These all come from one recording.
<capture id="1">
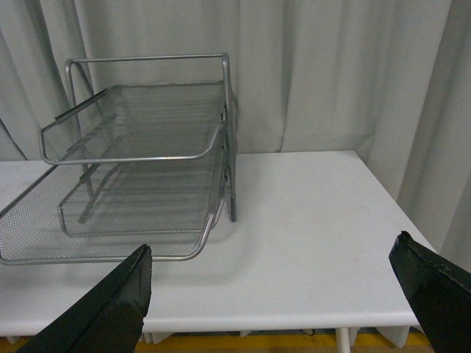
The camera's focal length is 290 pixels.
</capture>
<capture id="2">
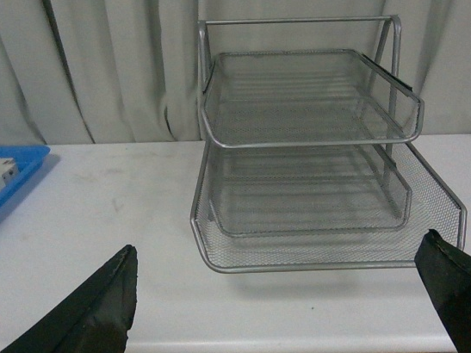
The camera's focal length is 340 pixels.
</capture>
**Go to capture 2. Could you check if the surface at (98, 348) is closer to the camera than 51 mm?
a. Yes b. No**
b. No

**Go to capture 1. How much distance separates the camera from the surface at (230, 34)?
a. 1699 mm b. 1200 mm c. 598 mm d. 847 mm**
c. 598 mm

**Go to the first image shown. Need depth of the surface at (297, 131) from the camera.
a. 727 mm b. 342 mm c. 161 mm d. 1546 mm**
a. 727 mm

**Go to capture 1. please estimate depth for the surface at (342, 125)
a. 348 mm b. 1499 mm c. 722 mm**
c. 722 mm

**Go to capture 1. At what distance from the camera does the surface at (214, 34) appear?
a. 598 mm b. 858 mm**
a. 598 mm

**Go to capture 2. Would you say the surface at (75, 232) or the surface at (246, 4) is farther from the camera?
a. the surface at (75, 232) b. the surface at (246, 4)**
b. the surface at (246, 4)

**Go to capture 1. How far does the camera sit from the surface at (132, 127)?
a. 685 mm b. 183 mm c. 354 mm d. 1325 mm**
a. 685 mm

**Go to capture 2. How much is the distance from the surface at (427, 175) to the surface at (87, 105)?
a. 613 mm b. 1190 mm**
a. 613 mm

